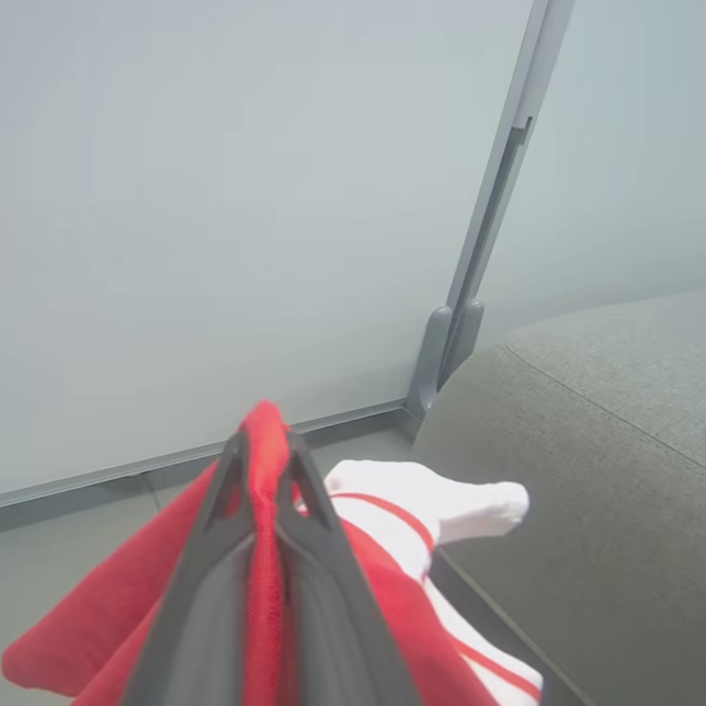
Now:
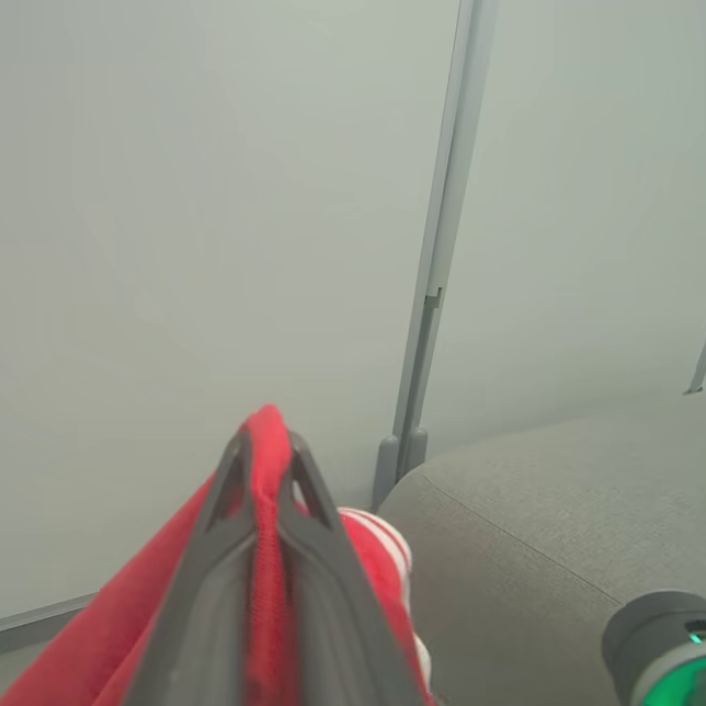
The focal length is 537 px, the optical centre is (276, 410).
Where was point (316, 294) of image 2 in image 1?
[378, 109]
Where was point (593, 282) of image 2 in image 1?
[699, 133]
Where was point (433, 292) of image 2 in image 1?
[521, 122]
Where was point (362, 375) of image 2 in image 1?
[420, 227]
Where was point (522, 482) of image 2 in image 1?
[645, 362]
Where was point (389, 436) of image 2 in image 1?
[442, 307]
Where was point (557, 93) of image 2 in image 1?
out of view
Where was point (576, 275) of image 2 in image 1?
[682, 121]
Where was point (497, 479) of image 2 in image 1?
[609, 357]
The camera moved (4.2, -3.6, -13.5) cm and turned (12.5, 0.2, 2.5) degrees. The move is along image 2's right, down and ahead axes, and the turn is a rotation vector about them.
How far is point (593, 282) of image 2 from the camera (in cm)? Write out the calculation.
Same point in image 1: (699, 133)
Lens distortion: too large to triangulate
Estimated depth ≈ 110.6 cm
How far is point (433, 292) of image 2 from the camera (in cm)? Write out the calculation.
Same point in image 1: (521, 122)
Lens distortion: small
Without the rotation = (521, 122) rotated by (-12.5, -0.2, -2.5) degrees = (488, 250)
Shift in x = 488 - 433 = 55 px
Pixels from centre = 488 - 276 = 212 px
Depth = (focal length * move right - pixels from centre * move ahead) / shift = (537 * 4.2 - 212 * (-13.5)) / 55 = (2255.4 - (-2862)) / 55 = 5117.4 / 55 = 93.0 cm
